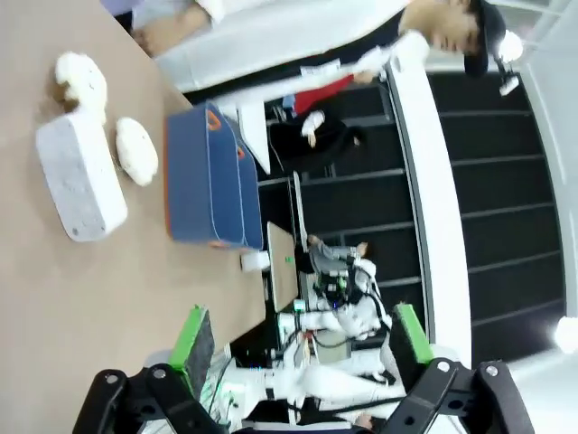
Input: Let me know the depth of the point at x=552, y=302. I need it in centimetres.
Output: 374.4
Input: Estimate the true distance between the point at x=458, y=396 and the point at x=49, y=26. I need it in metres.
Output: 0.492
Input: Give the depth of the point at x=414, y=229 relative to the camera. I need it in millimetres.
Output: 4405
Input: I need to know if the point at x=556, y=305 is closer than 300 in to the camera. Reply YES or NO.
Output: YES
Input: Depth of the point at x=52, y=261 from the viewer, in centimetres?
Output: 28.7
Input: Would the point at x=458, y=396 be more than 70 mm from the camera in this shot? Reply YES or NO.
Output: YES
